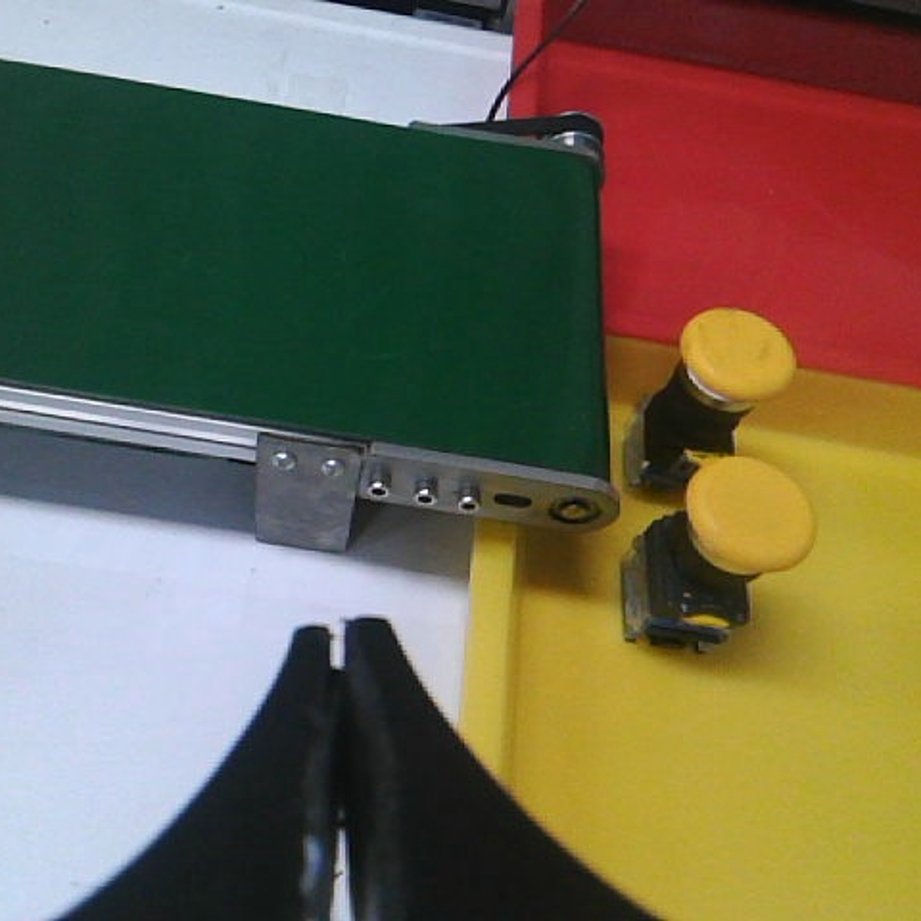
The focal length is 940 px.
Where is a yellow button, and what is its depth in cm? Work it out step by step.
Pixel: (753, 519)
Opposite edges: (691, 525), (808, 503)
Span in the image = √((808 - 691)² + (525 - 503)²) = 119 px
Actual span ≈ 3.6 cm
Distance = focal length · actual span / span in the image = 940 · 3.6 / 119 = 28.4 cm
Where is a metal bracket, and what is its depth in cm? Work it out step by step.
Pixel: (304, 474)
Opposite edges: (256, 487), (353, 498)
Span in the image = √((353 - 256)² + (498 - 487)²) = 98 px
Actual span ≈ 3.2 cm
Distance = focal length · actual span / span in the image = 940 · 3.2 / 98 = 30.7 cm
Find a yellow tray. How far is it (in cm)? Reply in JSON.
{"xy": [770, 776], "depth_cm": 31.3}
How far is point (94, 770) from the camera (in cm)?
29.7
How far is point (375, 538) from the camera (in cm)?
35.0
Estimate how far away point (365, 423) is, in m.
0.292
